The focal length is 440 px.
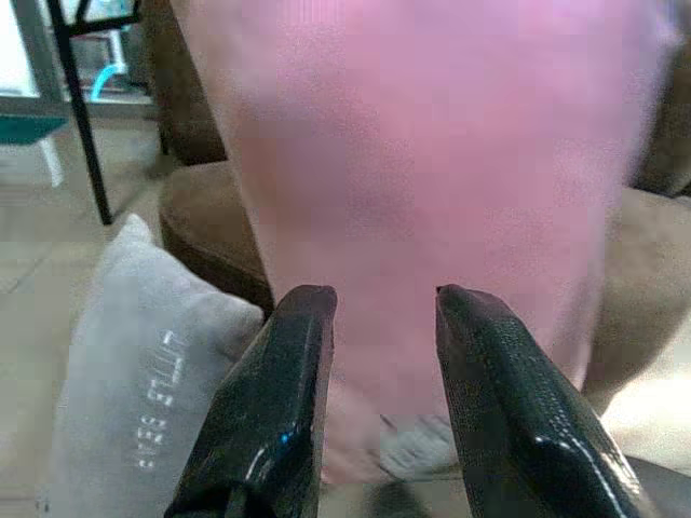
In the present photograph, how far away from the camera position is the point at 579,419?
0.193 feet

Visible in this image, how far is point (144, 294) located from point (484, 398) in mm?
387

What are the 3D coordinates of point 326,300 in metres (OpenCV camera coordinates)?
(-0.005, 0.008, 0.089)

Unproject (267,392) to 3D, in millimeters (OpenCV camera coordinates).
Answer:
(-12, 19, 62)

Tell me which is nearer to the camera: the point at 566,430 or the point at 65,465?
the point at 566,430

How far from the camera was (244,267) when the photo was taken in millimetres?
446

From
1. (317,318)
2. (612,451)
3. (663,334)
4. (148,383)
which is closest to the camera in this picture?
(612,451)

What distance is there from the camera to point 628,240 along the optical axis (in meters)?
0.496

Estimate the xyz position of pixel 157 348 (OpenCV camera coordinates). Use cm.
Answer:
(-16.9, 7.7, 38.2)

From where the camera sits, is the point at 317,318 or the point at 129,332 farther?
the point at 129,332

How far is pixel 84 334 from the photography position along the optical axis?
42.1 cm

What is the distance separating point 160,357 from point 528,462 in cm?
38.1

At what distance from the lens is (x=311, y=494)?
0.064 m

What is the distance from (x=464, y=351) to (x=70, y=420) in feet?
1.572

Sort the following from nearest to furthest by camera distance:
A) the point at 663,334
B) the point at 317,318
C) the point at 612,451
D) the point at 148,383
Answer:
the point at 612,451 → the point at 317,318 → the point at 148,383 → the point at 663,334

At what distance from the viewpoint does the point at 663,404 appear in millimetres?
759

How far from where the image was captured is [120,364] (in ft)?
1.295

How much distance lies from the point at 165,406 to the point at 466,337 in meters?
0.380

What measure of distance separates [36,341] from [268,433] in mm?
938

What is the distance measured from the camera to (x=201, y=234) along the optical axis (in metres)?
0.479

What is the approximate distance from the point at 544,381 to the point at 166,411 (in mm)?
398

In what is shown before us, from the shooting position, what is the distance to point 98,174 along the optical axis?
1033mm

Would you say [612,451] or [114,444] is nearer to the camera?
[612,451]
